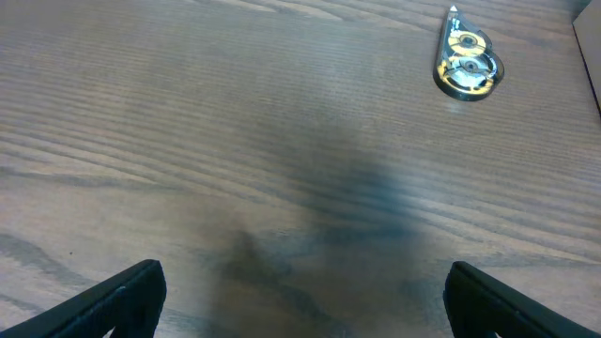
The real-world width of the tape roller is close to 5.5 cm.
